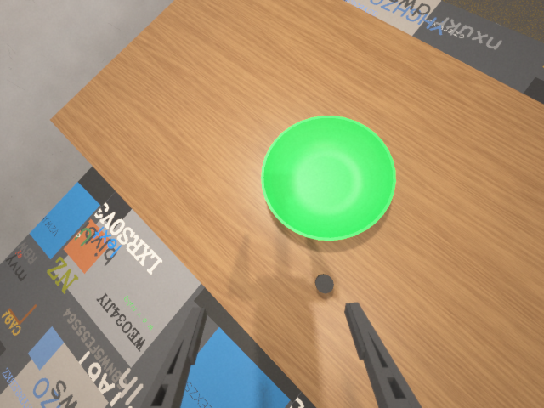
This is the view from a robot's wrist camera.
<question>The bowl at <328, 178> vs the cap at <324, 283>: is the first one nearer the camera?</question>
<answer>Nope</answer>
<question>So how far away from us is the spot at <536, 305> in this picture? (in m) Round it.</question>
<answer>0.24 m</answer>
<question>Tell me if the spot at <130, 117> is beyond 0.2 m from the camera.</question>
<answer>Yep</answer>
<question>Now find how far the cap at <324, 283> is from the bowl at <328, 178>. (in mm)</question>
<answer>122 mm</answer>
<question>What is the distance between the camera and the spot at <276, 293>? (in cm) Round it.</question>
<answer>27 cm</answer>
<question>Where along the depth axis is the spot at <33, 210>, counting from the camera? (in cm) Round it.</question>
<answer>56 cm</answer>
